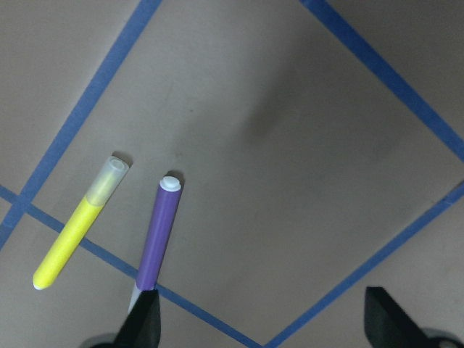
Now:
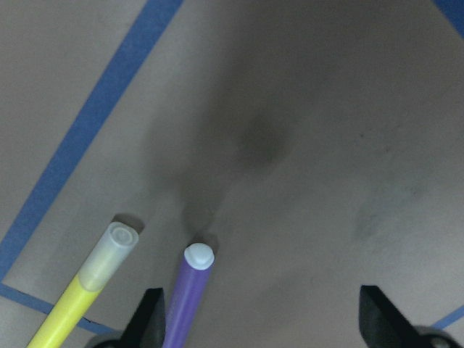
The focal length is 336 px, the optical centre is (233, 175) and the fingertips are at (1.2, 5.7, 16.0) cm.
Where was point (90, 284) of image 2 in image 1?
[94, 200]
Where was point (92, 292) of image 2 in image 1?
[96, 206]
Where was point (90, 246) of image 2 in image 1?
[96, 176]
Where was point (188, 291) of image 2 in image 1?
[163, 208]
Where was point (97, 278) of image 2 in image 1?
[99, 194]
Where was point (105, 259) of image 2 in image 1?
[105, 180]
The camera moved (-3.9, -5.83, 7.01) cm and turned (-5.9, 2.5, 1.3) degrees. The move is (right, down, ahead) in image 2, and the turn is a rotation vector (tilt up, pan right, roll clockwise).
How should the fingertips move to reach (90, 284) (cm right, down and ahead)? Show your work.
Match in image 1: (94, 200)
Lens distortion: small
With the camera's turn undone = (94, 200) rotated by (5.9, -2.5, -1.3) degrees = (77, 169)
Shift in y = 169 - 284 = -115 px
Pixels from centre = 169 - 175 = -6 px
Depth = (focal length · move down - pixels from centre · move ahead) / shift = (336 · (-5.83) - (-6) · 7.01) / (-115) = (-1958.88 - (-42.06)) / (-115) = -1916.82 / (-115) = 16.7 cm
Right of the camera = (x - centre x) · depth / focal length = (90 - 233) · 16.7 / 336 = -7.1 cm
Down from the camera = (y - centre y) · depth / focal length = (284 - 175) · 16.7 / 336 = 5.4 cm
Offset = (right, down, depth) - fingertips = (-7.1, 5.4, 16.7) - (1.2, 5.7, 16.0) = (-8.3, -0.3, 0.7) cm
Between the fingers? no
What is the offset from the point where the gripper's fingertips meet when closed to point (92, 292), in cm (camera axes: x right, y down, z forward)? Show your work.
Match in image 1: (96, 206)
Lens distortion: small
With the camera's turn undone = (96, 206) rotated by (5.9, -2.5, -1.3) degrees = (80, 175)
Shift in y = 175 - 292 = -117 px
Pixels from centre = 175 - 175 = 0 px
Depth = (focal length · move down - pixels from centre · move ahead) / shift = (336 · (-5.83) - 0 · 7.01) / (-117) = (-1958.88 - 0) / (-117) = -1958.88 / (-117) = 16.7 cm
Right of the camera = (x - centre x) · depth / focal length = (92 - 233) · 16.7 / 336 = -7.0 cm
Down from the camera = (y - centre y) · depth / focal length = (292 - 175) · 16.7 / 336 = 5.8 cm
Offset = (right, down, depth) - fingertips = (-7.0, 5.8, 16.7) - (1.2, 5.7, 16.0) = (-8.2, 0.1, 0.7) cm
Between the fingers? no
